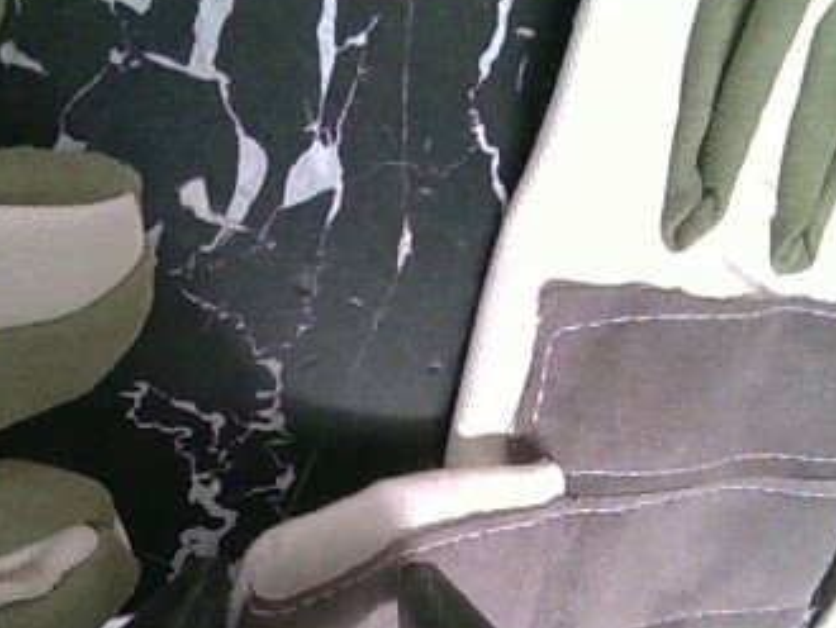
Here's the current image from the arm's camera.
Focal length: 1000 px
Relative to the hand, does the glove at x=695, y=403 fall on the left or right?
Right, no doubt.
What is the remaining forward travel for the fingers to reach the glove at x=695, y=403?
Still 4.5cm.
